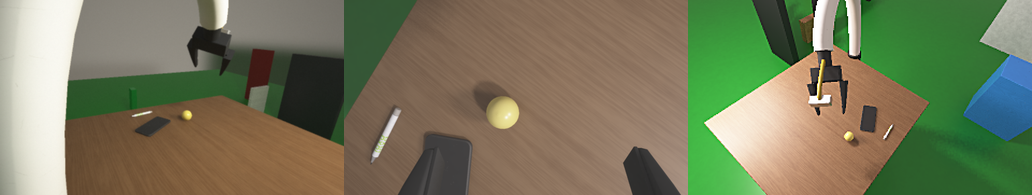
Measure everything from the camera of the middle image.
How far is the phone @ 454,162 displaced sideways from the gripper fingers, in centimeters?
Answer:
About 9.8 cm left, I think.
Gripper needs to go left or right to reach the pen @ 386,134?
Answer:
Easy: left.
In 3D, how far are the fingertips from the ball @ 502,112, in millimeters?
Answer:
192 mm in a straight line.
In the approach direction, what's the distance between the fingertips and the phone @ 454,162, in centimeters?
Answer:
I'd say 11.3 cm.
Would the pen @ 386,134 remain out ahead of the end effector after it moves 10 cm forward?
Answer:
yep
